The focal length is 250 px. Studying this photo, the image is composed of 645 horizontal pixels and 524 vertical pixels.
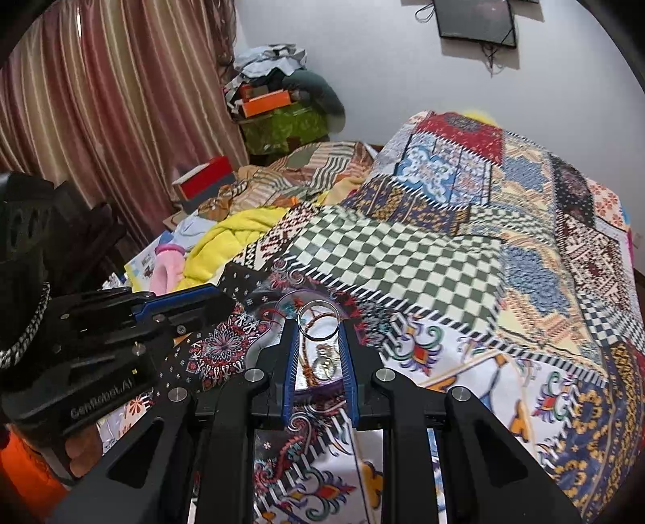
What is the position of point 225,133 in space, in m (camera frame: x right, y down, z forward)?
(-0.617, -0.928, 1.478)

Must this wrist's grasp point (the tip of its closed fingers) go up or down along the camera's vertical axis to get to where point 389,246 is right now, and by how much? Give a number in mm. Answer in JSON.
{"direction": "up", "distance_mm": 61}

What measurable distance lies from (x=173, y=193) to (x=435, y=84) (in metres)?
1.74

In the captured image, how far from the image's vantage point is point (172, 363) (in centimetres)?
24.0

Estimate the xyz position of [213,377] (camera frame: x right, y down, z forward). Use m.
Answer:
(-0.097, 0.108, 0.211)

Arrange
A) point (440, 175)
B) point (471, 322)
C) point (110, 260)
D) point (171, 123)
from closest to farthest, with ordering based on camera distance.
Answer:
point (471, 322)
point (440, 175)
point (110, 260)
point (171, 123)

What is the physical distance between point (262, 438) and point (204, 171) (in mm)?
1118

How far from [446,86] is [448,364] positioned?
1393 mm

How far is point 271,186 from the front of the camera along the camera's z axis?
81.0 cm

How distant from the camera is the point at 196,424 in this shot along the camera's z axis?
0.06m

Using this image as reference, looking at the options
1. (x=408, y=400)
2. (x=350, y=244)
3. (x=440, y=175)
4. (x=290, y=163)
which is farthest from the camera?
(x=290, y=163)

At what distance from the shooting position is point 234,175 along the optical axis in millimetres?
1110

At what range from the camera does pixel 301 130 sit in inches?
55.01

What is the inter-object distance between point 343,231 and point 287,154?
1.30m

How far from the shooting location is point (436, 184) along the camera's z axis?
447mm

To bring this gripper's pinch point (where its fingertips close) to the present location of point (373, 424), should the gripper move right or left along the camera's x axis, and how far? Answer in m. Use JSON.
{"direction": "right", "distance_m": 0.018}

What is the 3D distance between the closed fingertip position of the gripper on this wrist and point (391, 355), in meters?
0.11

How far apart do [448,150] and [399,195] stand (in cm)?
19.6

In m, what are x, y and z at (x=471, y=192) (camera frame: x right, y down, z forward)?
(0.330, -0.155, 0.430)

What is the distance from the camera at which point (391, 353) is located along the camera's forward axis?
0.20 meters

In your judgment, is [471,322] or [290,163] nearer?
[471,322]

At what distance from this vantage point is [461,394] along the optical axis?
62 millimetres

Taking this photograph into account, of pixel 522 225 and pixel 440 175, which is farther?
pixel 440 175

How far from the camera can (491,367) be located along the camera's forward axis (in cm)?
15.0

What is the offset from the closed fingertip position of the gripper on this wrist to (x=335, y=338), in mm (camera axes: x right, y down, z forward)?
(17, 24, 73)

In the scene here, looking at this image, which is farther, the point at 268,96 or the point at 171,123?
the point at 171,123

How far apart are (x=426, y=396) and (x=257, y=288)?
0.23 meters
